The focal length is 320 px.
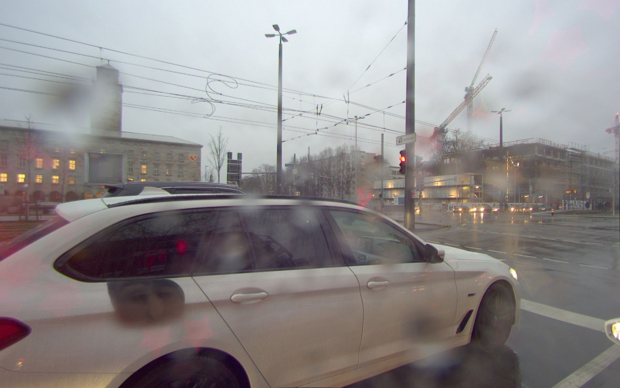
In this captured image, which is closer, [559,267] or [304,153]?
[559,267]

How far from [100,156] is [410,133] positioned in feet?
157

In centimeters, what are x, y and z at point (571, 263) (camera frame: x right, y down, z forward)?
(590, 146, 726)

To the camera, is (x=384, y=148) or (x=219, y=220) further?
(x=384, y=148)

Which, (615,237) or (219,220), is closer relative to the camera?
(219,220)

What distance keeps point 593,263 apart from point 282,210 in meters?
8.41

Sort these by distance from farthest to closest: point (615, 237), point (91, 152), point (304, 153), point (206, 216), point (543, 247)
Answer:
point (91, 152)
point (304, 153)
point (615, 237)
point (543, 247)
point (206, 216)

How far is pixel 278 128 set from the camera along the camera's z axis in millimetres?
22990

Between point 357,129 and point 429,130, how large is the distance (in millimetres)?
3256

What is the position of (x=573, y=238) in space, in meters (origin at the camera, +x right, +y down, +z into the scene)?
(9.34, 1.45, 11.39)

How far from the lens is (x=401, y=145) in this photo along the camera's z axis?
14824mm

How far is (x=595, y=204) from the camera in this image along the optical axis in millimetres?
59726

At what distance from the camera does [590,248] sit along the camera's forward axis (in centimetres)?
922

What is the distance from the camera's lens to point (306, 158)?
76.8 ft

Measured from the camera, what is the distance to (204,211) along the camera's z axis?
2012 millimetres

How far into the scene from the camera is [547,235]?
40.0 feet

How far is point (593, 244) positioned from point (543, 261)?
4.55 m

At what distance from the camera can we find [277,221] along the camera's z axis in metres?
2.30

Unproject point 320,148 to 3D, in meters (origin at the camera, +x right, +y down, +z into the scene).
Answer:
(0.59, -3.34, 23.29)

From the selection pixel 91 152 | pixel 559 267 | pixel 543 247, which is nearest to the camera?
pixel 559 267

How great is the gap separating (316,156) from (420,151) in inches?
396

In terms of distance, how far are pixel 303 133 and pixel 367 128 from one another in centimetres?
887

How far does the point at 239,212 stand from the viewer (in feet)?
6.96
